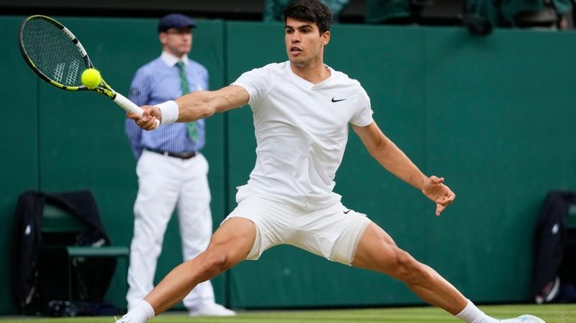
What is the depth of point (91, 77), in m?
11.91
